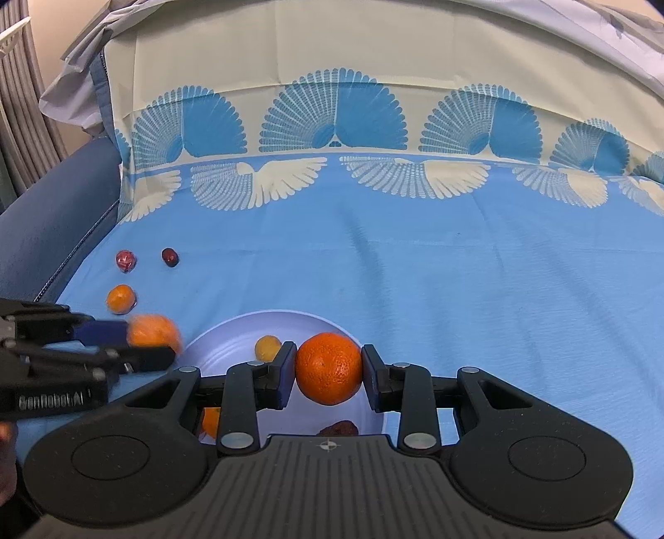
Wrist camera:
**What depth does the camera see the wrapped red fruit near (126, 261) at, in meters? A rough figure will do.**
0.39 m.

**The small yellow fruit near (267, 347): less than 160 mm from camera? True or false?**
False.

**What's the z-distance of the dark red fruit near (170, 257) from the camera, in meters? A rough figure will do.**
0.39 m.

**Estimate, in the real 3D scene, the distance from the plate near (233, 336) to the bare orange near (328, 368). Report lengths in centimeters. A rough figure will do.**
20 cm.

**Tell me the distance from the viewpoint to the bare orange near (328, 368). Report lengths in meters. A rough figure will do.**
0.12 m.

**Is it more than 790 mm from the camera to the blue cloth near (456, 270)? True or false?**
False.

